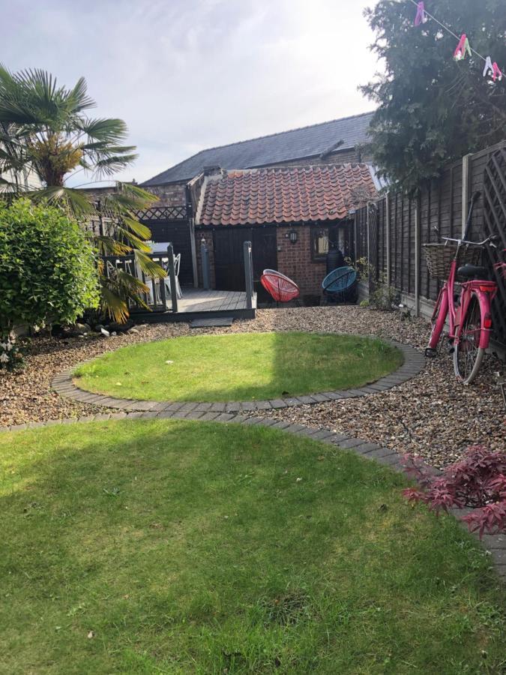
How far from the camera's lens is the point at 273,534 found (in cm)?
241

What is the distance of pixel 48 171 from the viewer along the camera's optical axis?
24.8ft

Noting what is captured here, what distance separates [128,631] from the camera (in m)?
1.84

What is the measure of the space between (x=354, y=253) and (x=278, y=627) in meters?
13.5

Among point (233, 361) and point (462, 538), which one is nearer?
point (462, 538)

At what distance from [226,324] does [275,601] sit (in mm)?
7191

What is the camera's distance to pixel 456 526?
2.36 m

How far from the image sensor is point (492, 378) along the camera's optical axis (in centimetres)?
453

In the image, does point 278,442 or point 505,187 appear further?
point 505,187

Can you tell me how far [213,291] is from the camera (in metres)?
14.3

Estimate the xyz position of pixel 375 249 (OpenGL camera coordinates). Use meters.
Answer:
(2.90, 2.08, -11.23)

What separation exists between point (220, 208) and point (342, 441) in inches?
568

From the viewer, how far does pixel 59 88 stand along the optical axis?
713cm

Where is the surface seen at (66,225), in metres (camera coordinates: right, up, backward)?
(-2.54, 1.52, -6.47)

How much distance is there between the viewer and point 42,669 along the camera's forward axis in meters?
1.69

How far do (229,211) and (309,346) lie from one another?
10934 millimetres

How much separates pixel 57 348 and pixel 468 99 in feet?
23.2

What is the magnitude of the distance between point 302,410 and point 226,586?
2.30 meters

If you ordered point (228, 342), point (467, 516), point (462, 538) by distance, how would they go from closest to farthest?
point (467, 516) < point (462, 538) < point (228, 342)

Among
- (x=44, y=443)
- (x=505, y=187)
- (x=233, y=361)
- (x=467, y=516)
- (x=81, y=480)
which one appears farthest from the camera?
(x=233, y=361)

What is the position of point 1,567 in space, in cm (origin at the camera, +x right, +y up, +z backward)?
(-119, -109, -225)

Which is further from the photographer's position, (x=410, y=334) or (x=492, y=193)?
(x=410, y=334)

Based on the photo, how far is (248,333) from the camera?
8.14 m
